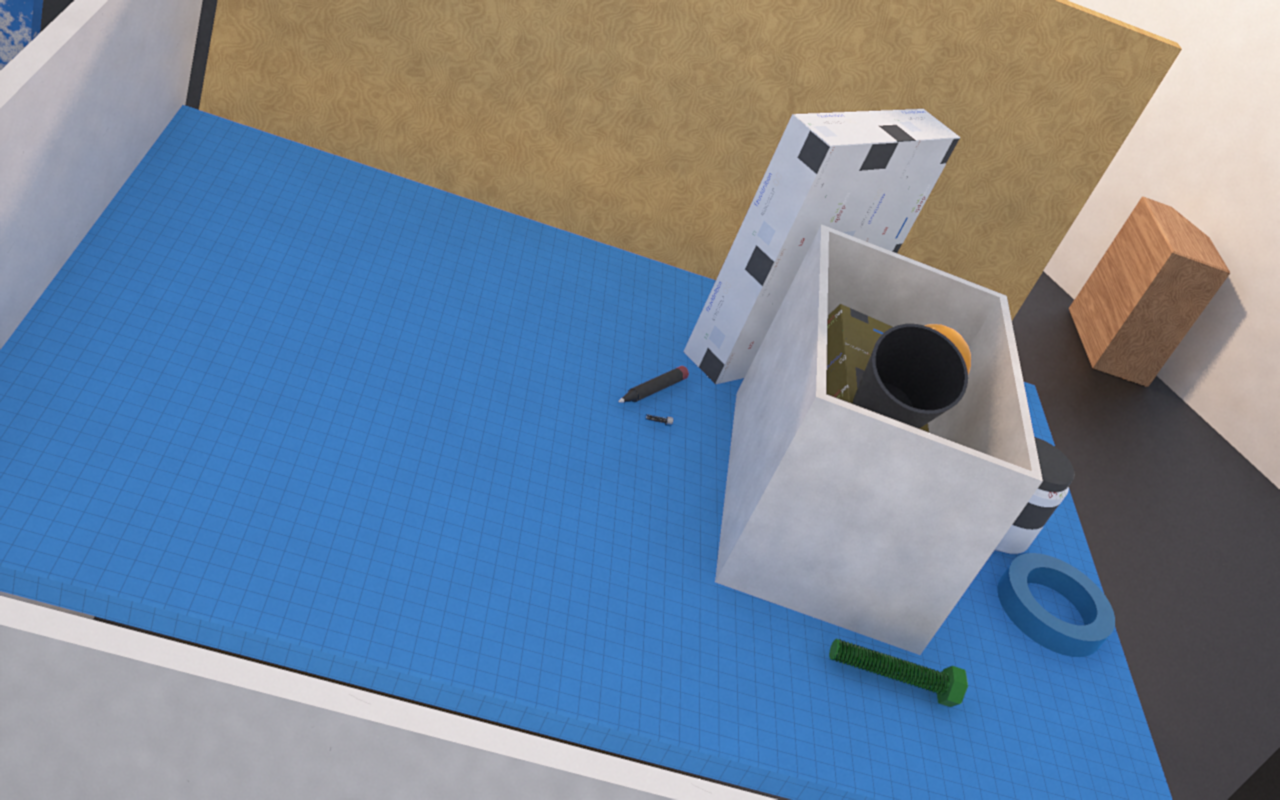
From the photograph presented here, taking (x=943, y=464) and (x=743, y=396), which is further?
(x=743, y=396)

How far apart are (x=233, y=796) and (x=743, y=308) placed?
0.739 m

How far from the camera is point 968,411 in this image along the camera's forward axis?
1.311 m

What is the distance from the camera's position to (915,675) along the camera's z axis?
46.27 inches

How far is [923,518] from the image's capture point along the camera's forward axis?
114.1cm

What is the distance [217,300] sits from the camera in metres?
1.274

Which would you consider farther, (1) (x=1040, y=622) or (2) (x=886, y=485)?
(1) (x=1040, y=622)

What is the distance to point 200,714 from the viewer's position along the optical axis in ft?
2.677

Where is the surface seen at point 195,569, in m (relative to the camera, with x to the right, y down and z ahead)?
(-0.334, 0.127, 1.020)

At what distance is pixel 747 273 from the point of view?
1.390 m

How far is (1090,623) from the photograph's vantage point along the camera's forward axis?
133.6 centimetres

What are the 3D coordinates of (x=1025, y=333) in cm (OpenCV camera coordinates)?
(105.7, -18.2, 372.3)

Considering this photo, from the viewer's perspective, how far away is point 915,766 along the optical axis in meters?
1.120

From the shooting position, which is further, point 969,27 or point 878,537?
point 969,27

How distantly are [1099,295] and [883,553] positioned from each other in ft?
9.364

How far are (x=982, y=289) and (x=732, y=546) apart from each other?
0.381m

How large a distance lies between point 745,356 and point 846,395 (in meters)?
0.225
